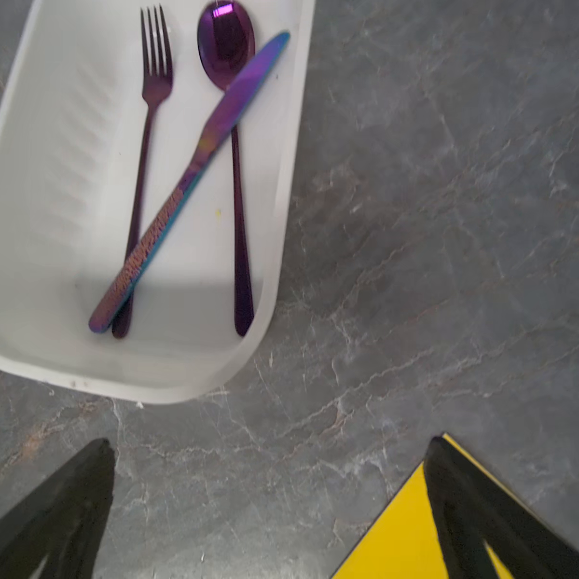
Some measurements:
If the image were mistakenly rotated 180 degrees, which side of centre would the knife located at 195,170 land on, right or left?
=> right
If we cropped this photo down to only its right half, would the fork located at 147,150 still be in it?
=> no
Which side of the knife located at 195,170 would you tap to send it toward the middle of the picture, right or left?
=> left
